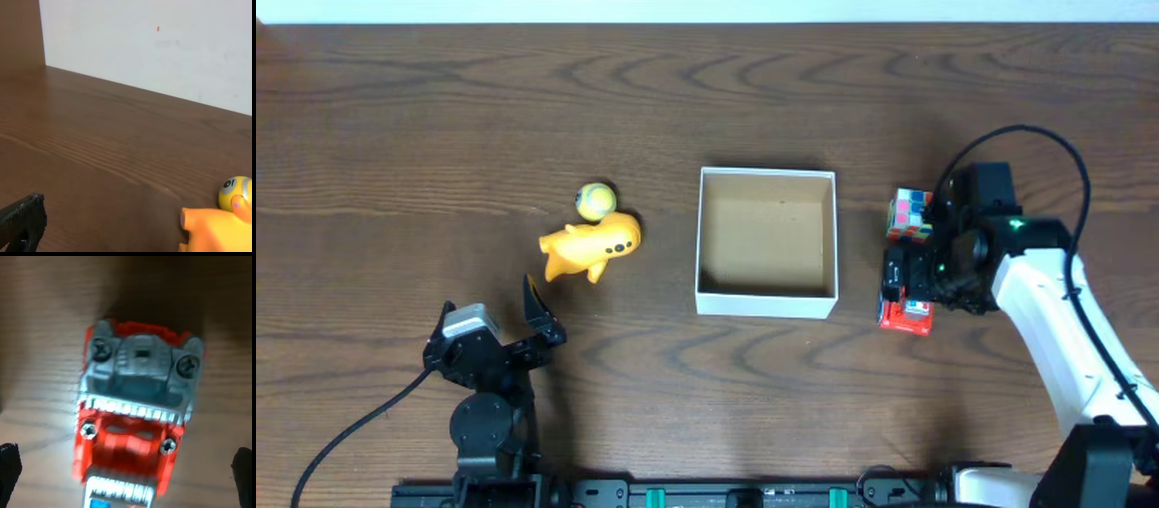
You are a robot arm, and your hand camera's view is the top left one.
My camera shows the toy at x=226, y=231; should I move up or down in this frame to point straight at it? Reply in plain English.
Move the hand down.
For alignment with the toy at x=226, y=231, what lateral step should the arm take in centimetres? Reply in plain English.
My estimate is 7.1 cm to the right.
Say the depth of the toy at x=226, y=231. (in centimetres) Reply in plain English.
It's roughly 21.2 cm from the lens.
